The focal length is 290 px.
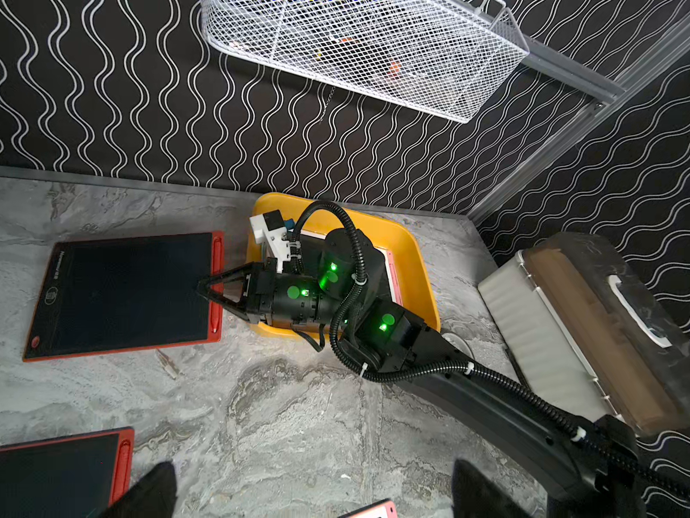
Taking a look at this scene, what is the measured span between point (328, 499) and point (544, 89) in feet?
2.583

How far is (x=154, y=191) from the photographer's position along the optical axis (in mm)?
474

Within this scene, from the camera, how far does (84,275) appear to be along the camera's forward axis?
0.359 meters

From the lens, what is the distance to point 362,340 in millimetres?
306

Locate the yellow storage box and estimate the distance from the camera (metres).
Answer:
(420,278), 0.595 metres

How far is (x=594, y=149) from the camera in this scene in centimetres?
71.7

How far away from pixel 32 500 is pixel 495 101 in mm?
883

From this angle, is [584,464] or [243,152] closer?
[584,464]

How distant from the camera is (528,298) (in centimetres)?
64.2

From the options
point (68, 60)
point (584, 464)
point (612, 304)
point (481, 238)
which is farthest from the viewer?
point (481, 238)

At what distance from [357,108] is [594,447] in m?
0.528

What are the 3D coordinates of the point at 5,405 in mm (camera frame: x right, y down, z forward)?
(-371, 150, 286)

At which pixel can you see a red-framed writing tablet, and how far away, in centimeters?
[123,296], 36.8 centimeters

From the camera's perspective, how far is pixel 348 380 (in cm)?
47.1

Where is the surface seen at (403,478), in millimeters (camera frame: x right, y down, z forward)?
(84, 306, 455)

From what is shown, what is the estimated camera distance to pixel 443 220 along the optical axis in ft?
2.733

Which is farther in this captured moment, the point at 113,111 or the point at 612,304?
the point at 612,304

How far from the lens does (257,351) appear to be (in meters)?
0.420

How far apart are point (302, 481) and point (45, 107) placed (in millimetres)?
637
